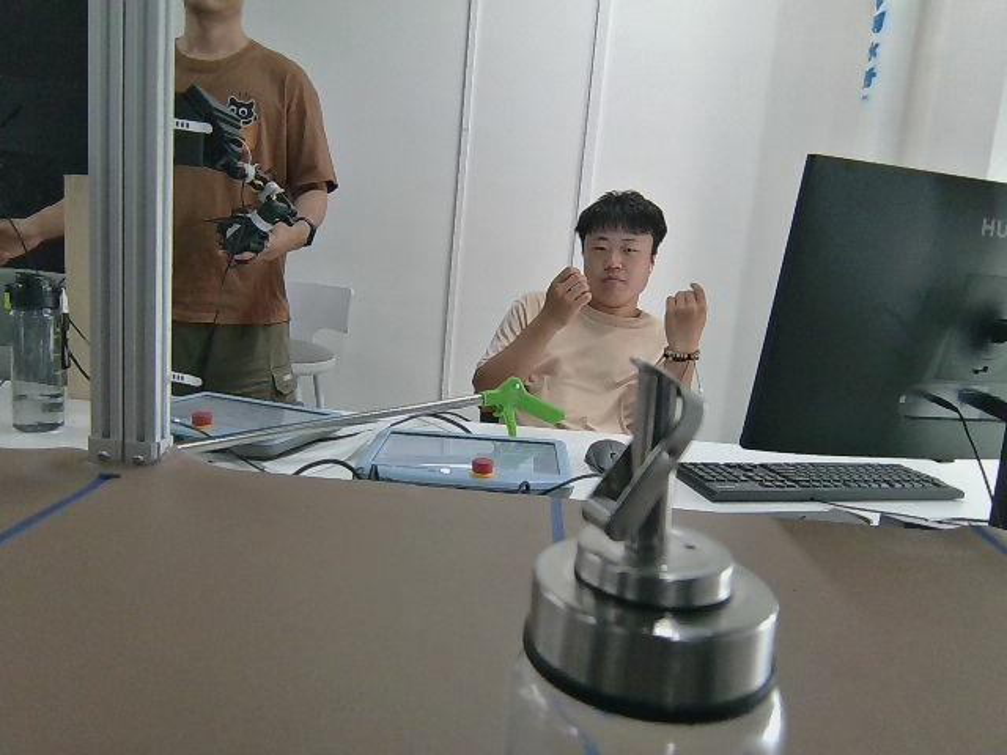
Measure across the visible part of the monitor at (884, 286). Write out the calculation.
Physical span ≈ 31.8 cm
Opposite edges: (870, 457), (895, 167)
Span in the image = sqrt((895 - 870)^2 + (457 - 167)^2) = 291 px
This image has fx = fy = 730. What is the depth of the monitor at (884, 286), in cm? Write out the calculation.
Distance from the camera = focal length * physical span / span in the image = 730 * 31.8 / 291 = 79.8 cm
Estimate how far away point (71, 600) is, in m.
0.439
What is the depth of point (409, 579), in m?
0.503
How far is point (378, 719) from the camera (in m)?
0.355
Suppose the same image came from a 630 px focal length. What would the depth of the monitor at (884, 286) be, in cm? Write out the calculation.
Distance from the camera = focal length * physical span / span in the image = 630 * 31.8 / 291 = 68.8 cm
